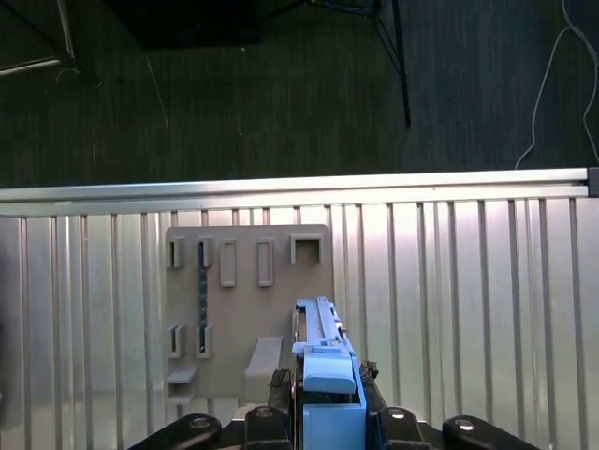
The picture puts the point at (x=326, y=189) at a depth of 0.474 m.
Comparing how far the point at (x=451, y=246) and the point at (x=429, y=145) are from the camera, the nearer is the point at (x=451, y=246).
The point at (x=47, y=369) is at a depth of 0.472 m.
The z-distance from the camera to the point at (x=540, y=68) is 1.247 m.
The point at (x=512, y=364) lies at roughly 0.471 m from the camera.
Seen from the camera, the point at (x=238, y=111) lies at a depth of 1.265 m.
